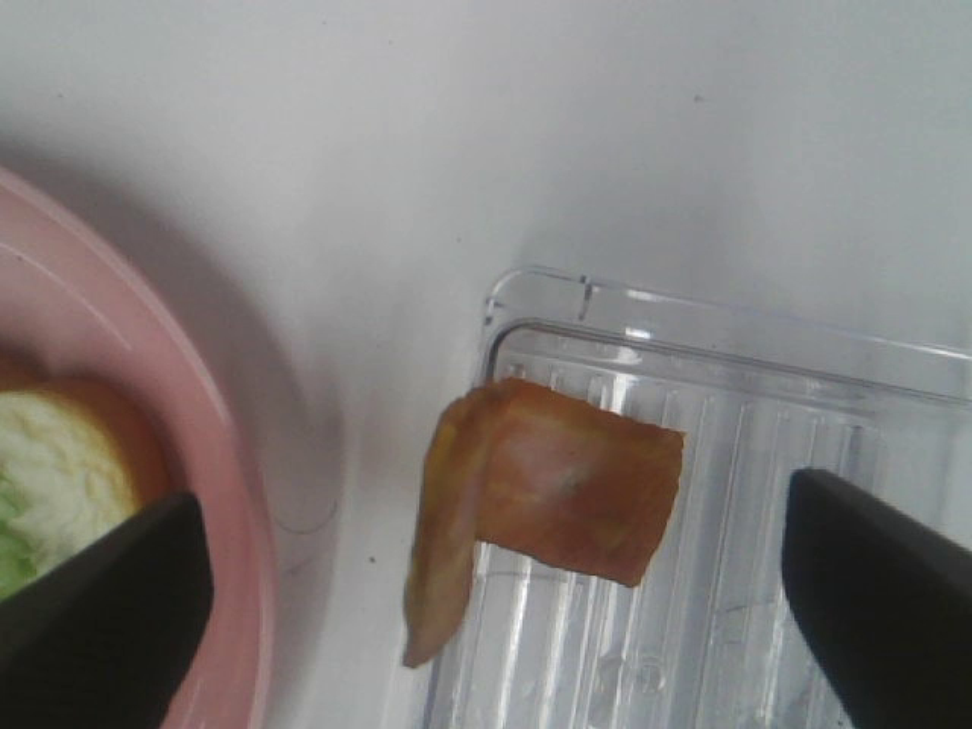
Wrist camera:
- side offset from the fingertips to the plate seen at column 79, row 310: Left: 3.7 inches
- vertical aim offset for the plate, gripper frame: Up: 0.6 inches
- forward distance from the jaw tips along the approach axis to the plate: 2.8 inches
